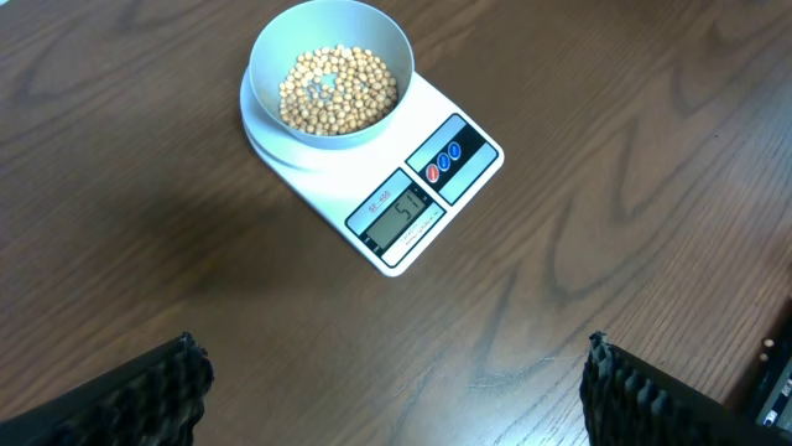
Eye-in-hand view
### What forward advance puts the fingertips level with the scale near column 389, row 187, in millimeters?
approx. 245 mm

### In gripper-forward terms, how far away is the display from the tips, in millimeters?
approx. 239 mm

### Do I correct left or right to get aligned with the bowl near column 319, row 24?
left

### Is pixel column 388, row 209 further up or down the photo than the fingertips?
up

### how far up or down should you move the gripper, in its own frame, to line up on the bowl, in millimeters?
up by 74 mm

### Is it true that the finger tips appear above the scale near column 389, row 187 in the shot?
no

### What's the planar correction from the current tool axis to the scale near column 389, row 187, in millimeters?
left by 8 mm / down by 49 mm

